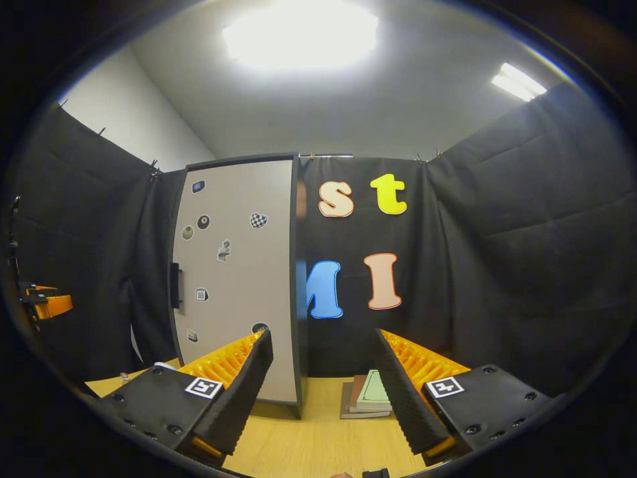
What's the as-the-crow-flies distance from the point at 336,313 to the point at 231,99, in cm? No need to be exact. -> 278 centimetres
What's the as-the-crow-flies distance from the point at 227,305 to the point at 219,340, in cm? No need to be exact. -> 12 centimetres
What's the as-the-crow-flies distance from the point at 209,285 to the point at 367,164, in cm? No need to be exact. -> 109 centimetres
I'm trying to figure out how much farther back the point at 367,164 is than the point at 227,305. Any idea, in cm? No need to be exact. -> 67 centimetres
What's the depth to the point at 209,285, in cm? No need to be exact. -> 51 centimetres
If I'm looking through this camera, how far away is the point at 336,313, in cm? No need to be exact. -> 91 centimetres
